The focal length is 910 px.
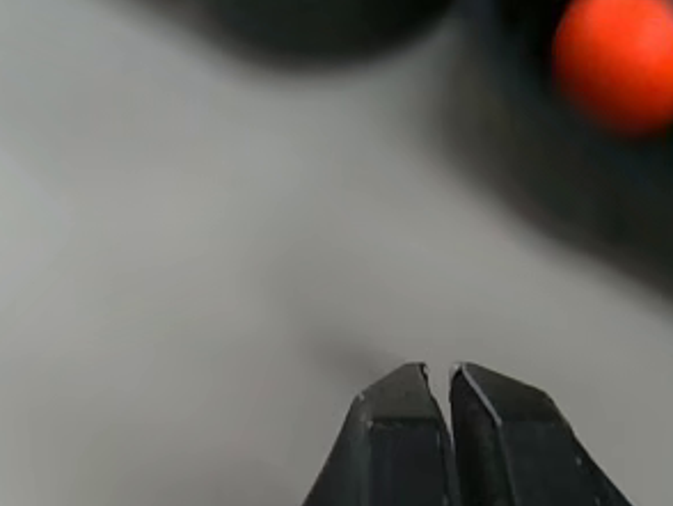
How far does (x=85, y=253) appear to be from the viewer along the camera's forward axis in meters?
0.138

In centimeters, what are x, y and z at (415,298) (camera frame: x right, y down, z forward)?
(1.1, 0.6, 12.4)

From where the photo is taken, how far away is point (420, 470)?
0.070m

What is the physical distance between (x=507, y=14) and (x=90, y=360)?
75mm

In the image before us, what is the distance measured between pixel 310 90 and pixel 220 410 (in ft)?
0.181

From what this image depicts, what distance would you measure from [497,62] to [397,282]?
32mm

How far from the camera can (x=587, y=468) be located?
0.073 m

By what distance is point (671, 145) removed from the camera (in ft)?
0.385

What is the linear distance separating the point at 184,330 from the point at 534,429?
6.3 centimetres

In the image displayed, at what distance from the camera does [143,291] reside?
13.3 centimetres

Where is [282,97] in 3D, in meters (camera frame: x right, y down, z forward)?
(-0.008, -0.024, 0.147)

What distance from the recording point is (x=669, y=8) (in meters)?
0.119

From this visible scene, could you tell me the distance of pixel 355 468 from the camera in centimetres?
7.2

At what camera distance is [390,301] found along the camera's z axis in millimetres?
124

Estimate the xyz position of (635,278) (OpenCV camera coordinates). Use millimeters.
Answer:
(40, 3, 121)

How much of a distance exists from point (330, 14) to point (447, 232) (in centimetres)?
3.9

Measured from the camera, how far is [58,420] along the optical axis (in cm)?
12.5

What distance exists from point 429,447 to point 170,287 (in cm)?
6.8
